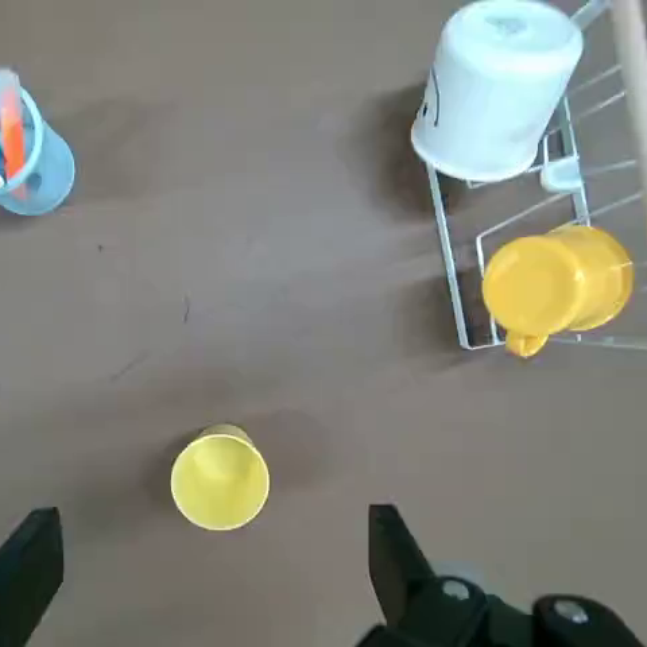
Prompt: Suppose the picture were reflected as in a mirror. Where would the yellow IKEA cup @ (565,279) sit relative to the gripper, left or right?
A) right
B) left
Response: B)

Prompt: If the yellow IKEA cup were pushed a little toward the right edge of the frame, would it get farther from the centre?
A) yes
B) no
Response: A)

